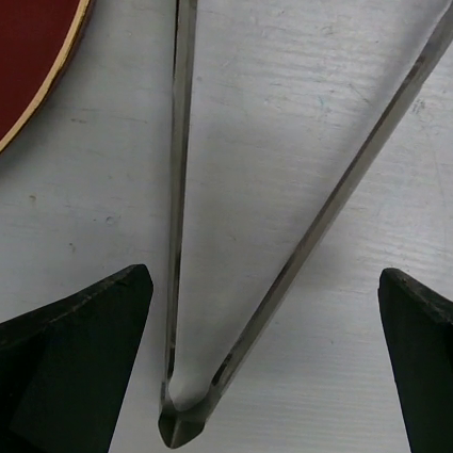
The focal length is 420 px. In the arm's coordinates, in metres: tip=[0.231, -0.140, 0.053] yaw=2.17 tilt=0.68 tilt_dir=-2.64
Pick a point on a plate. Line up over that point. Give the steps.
Plate: pixel (14, 22)
Where the gripper would land: (259, 246)
Error right in the picture ≈ -0.095 m
Error up in the picture ≈ 0.093 m
Picture right, in the arm's axes = (cos(yaw), sin(yaw)) = (cos(2.17), sin(2.17)) = (-0.564, 0.826)
Picture up, in the arm's axes = (-sin(yaw), cos(yaw)) = (-0.826, -0.564)
Move = error right × picture right + error up × picture up = -0.095 × (-0.564, 0.826) + 0.093 × (-0.826, -0.564) = (-0.023, -0.131) m
Goal = tip + move = (0.231, -0.140) + (-0.023, -0.131) = (0.208, -0.271) m
Distance to move = √((-0.023)² + (-0.131)²) = 0.133 m
Lined up before the move (within 0.02 m)? 0.133 ≥ 0.02, so no
